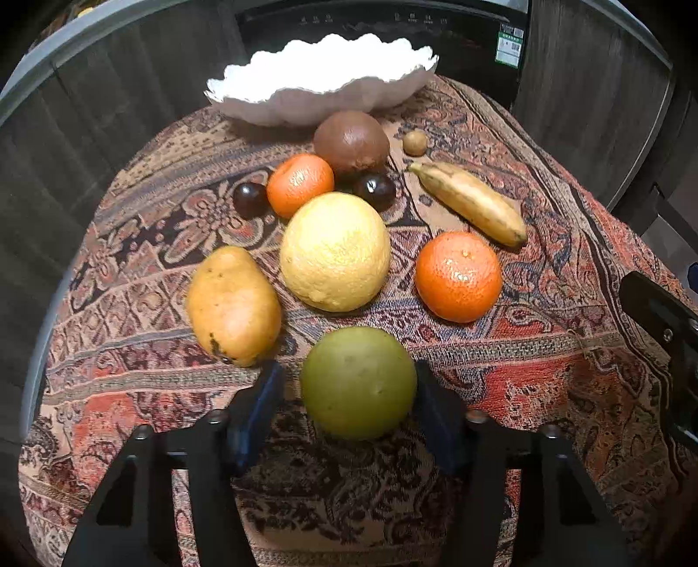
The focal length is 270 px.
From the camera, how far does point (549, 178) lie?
0.591 feet

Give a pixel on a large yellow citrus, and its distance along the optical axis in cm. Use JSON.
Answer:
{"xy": [334, 252], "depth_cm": 11.1}

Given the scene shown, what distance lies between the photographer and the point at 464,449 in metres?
0.06

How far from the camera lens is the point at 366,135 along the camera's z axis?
0.534 ft

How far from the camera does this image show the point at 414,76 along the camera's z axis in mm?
185

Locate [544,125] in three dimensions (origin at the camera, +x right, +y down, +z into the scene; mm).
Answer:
(393, -337, 336)

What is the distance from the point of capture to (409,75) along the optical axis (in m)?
0.18

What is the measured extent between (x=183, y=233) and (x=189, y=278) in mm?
52

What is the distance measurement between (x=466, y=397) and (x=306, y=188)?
149 mm

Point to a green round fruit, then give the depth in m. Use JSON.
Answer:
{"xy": [358, 382], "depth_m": 0.088}

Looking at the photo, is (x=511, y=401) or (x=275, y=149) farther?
(x=275, y=149)

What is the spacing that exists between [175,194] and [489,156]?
0.31 m

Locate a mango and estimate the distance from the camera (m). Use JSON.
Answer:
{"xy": [233, 305], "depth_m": 0.114}

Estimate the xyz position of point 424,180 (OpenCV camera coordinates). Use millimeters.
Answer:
(58, -85, 178)

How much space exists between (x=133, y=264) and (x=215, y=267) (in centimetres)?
12.9

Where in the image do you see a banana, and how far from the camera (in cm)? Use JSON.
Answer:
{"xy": [471, 202], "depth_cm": 15.2}

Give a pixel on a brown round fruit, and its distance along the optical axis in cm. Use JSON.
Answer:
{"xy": [351, 142], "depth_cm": 16.2}

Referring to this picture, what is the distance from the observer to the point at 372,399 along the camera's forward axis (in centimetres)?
8.7

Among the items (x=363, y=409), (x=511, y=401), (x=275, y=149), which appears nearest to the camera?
(x=363, y=409)

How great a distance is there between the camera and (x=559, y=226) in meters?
0.15

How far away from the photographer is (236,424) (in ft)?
0.23

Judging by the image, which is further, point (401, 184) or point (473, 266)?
point (401, 184)

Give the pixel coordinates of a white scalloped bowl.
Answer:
(323, 87)
